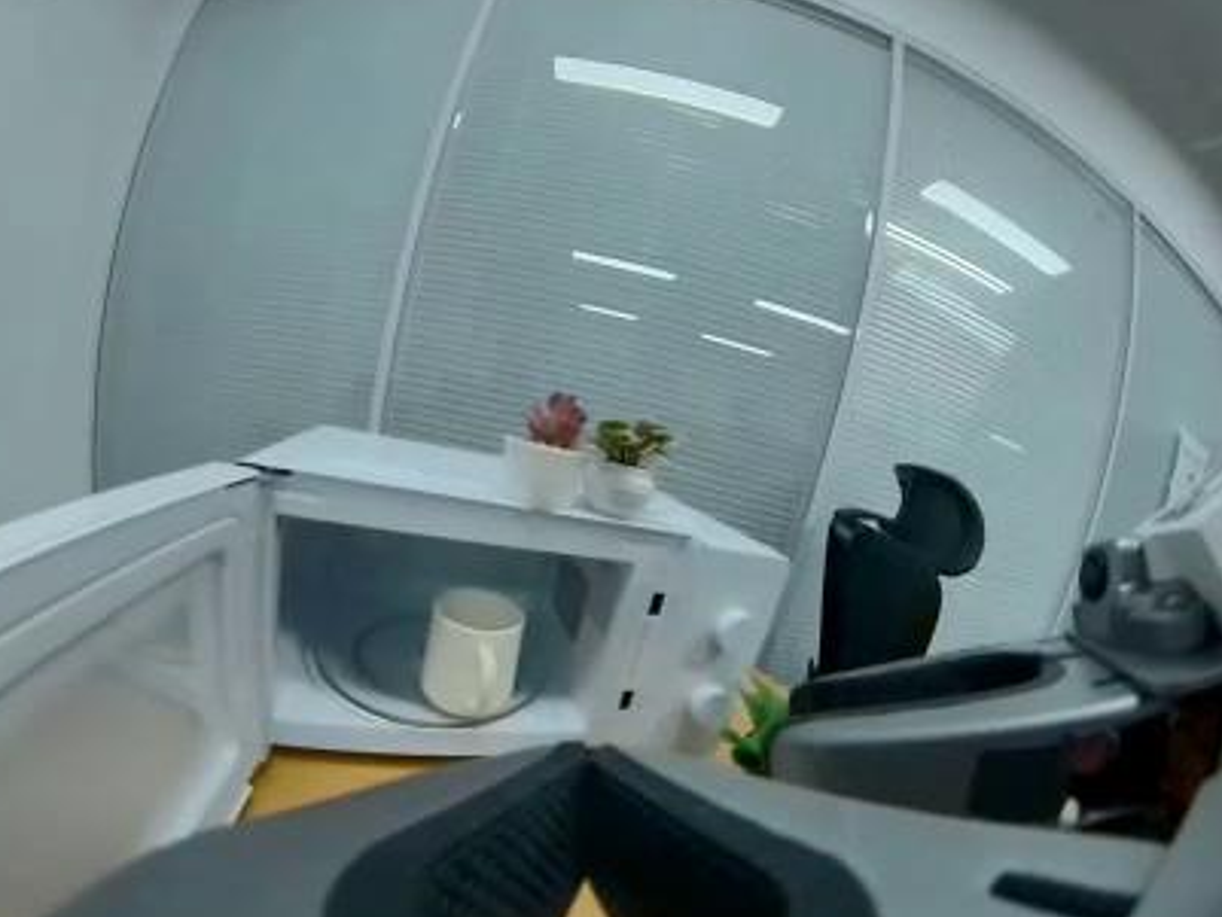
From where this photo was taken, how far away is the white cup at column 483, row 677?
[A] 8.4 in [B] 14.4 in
[B] 14.4 in
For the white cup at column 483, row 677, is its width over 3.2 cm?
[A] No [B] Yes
[B] Yes
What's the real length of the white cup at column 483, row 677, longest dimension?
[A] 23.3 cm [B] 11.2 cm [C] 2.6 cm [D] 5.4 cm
[B] 11.2 cm
